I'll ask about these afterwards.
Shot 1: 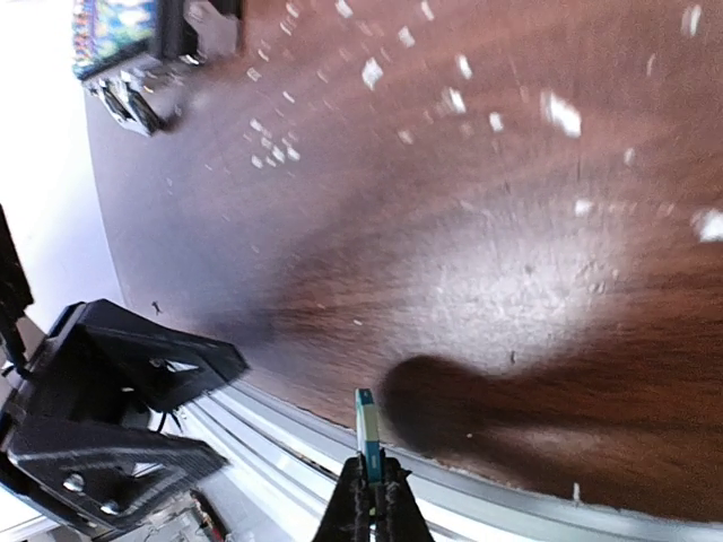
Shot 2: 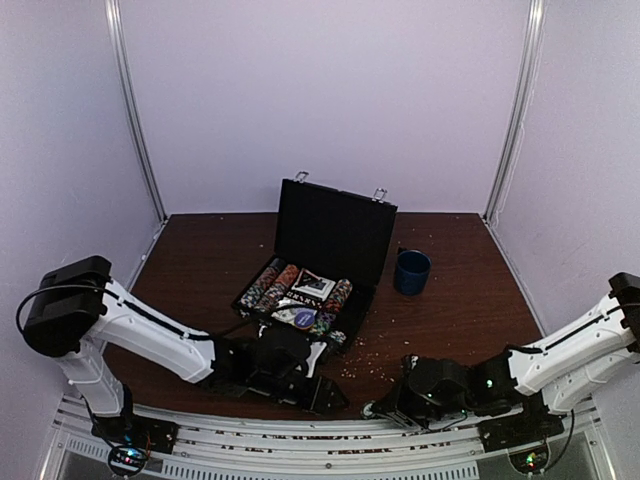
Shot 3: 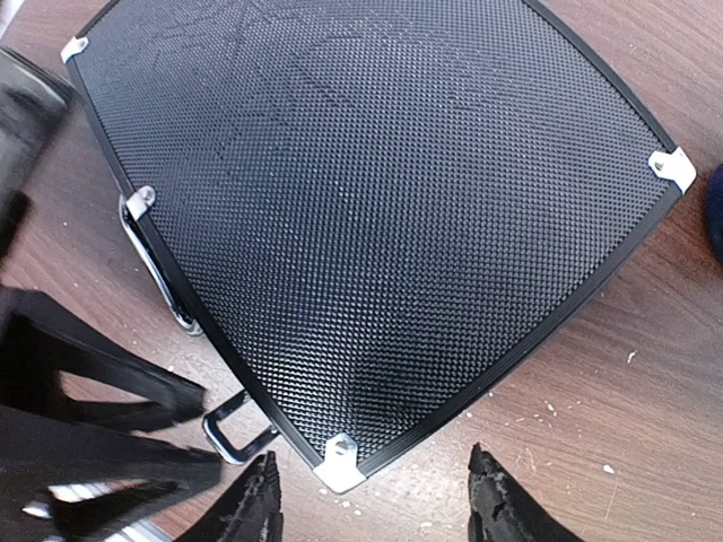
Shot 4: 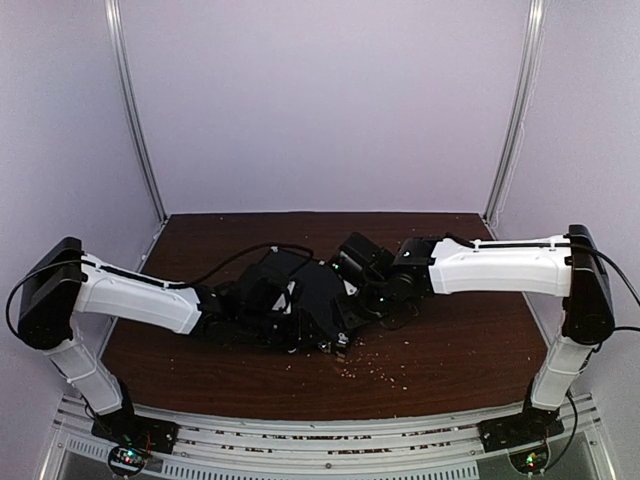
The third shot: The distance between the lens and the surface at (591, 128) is 5.0 inches.
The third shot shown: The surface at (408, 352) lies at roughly 5.1 inches from the camera.
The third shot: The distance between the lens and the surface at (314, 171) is 5.5 inches.
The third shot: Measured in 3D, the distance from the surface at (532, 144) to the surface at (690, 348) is 6.7 inches.
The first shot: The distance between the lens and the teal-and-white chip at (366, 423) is 3.7 inches.
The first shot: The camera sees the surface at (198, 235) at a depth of 7.6 inches.
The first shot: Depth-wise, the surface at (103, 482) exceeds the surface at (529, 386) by 1.4 inches.
